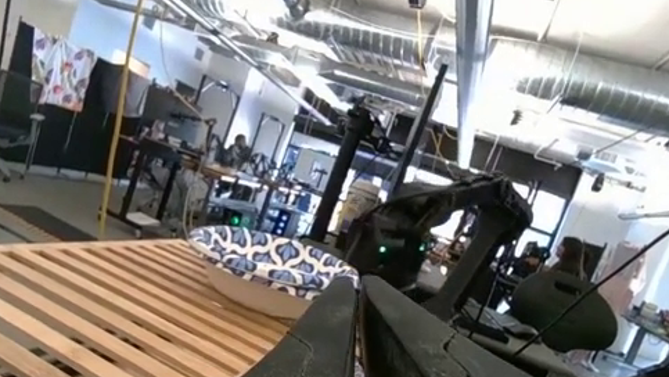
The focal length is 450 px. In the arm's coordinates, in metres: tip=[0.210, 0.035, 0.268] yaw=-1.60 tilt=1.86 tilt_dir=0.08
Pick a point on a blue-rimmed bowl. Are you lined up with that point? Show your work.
Blue-rimmed bowl: at (284, 287)
Going straight down, the gripper lands: below the image
Gap right in the image ≈ -0.024 m
Gap up in the image ≈ 0.306 m
Image right, in the arm's axes = (cos(yaw), sin(yaw)) = (cos(-1.60), sin(-1.60)) = (-0.029, -1.000)
Image up, in the arm's axes = (-sin(yaw), cos(yaw)) = (1.000, -0.029)
Move = gap right × image right + gap up × image up = -0.024 × (-0.029, -1.000) + 0.306 × (1.000, -0.029) = (0.307, 0.015) m
Goal = tip + move = (0.210, 0.035) + (0.307, 0.015) = (0.517, 0.050) m
Distance to move = √(0.307² + 0.015²) = 0.307 m
Lined up (within 0.02 m)? 0.307 ≥ 0.02, so no
